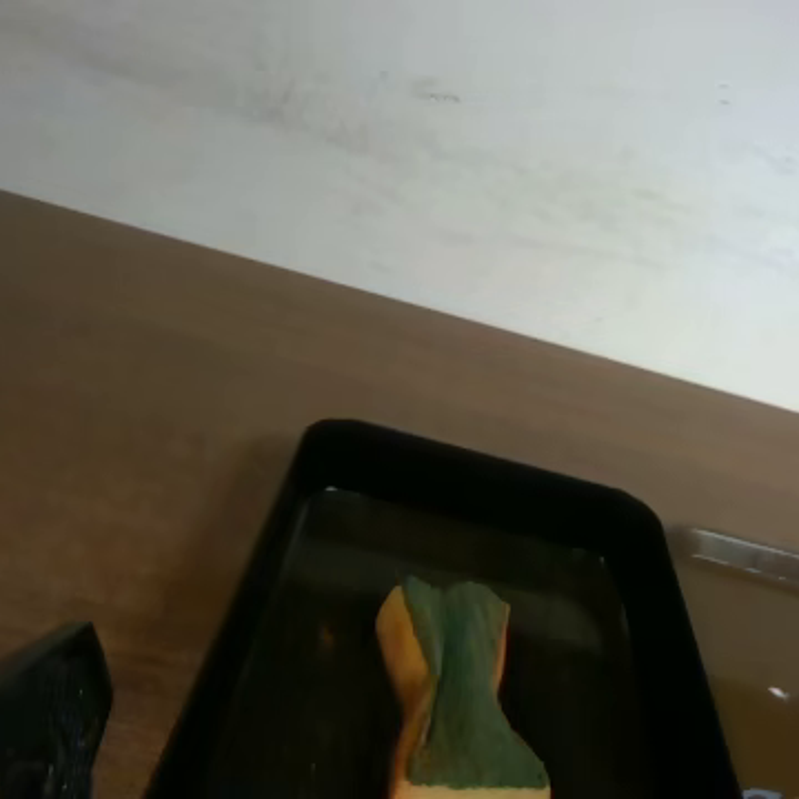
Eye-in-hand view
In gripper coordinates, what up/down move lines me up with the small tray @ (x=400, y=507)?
down: 14.7 cm
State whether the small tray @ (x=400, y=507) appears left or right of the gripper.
left
